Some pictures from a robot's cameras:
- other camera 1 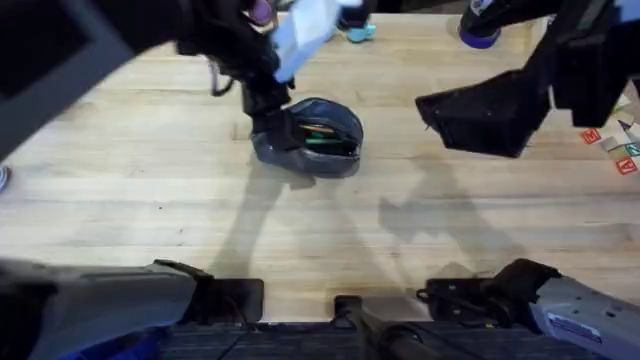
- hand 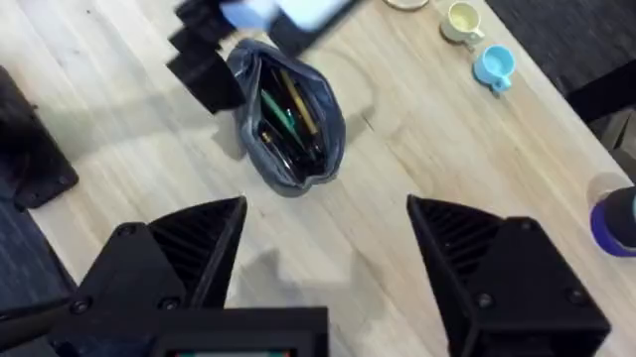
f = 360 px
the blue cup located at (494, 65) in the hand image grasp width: 5.9 cm
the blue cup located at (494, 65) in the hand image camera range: 59.1 cm
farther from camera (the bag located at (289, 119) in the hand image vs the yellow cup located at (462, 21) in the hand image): the yellow cup
